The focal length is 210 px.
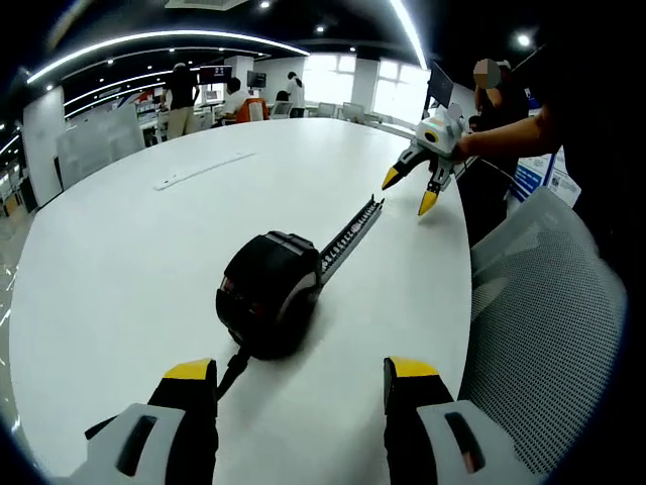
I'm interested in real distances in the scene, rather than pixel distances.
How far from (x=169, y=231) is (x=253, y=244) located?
0.219 m

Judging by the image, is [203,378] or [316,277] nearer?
[203,378]

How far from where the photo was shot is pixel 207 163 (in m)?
0.479

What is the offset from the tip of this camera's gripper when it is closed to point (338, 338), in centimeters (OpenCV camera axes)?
(2.0, 1.7, 6.6)

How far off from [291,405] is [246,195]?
32.6 centimetres

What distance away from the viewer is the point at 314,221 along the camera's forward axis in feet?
1.014

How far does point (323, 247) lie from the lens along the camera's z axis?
0.891ft

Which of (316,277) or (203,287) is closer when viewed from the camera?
(316,277)

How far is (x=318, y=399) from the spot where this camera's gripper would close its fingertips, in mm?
59

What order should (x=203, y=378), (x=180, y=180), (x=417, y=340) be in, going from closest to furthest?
(x=203, y=378) → (x=417, y=340) → (x=180, y=180)

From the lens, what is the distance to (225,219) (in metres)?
0.296

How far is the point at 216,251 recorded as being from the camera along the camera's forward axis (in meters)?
0.247

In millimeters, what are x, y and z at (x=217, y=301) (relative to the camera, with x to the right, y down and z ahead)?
(-65, 32, 135)

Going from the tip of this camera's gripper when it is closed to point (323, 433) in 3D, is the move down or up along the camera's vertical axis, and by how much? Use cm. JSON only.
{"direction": "down", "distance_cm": 7.4}

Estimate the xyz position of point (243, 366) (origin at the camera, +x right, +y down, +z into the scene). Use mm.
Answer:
(-56, 90, 152)

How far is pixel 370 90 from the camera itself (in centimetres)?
386.3

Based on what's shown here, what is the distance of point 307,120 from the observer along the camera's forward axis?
117.8 centimetres

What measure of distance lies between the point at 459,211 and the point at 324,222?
1.165ft

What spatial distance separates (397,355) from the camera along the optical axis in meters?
0.171

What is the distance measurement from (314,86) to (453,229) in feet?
19.898

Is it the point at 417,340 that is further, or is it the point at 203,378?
the point at 417,340

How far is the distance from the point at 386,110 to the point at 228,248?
5377 millimetres

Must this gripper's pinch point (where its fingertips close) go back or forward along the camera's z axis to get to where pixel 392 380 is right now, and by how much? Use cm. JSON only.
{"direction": "back", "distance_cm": 3.3}

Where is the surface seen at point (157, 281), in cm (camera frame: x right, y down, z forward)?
(-18.0, 3.0, 20.2)

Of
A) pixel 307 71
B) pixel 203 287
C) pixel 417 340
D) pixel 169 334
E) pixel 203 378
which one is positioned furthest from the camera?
pixel 307 71

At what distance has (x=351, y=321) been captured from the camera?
0.196 m

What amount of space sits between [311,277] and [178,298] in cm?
14.8
